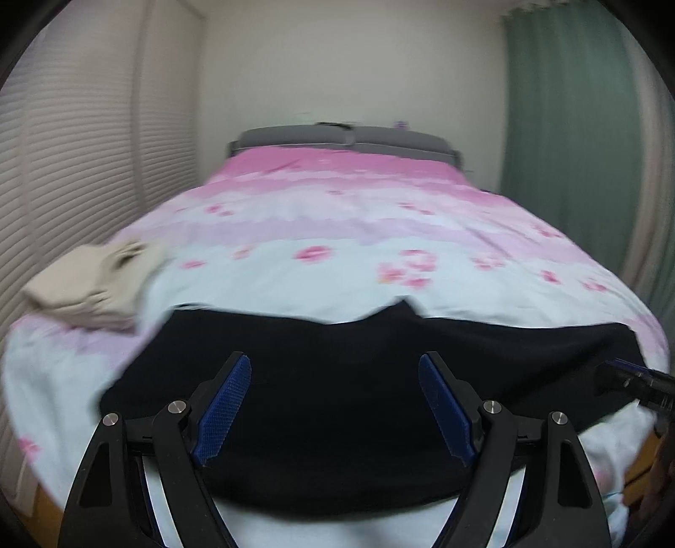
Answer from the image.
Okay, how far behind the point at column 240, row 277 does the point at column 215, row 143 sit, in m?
1.51 metres

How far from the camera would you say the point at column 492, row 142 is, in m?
1.91 metres

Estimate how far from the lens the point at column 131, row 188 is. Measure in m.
1.16 metres

